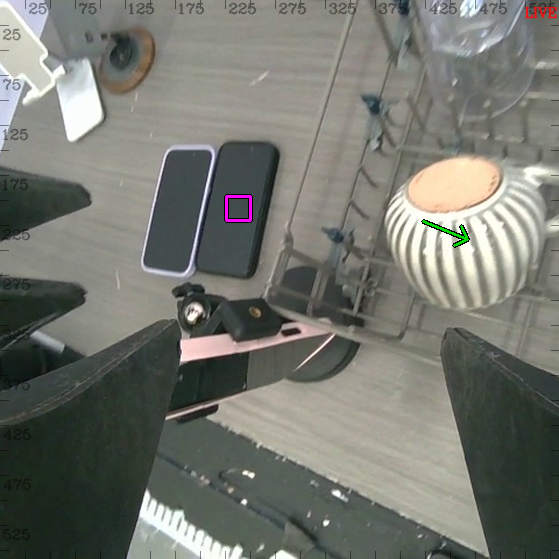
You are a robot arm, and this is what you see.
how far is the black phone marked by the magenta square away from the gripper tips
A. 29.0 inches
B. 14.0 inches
B

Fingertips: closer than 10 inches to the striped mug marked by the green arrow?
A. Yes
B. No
A

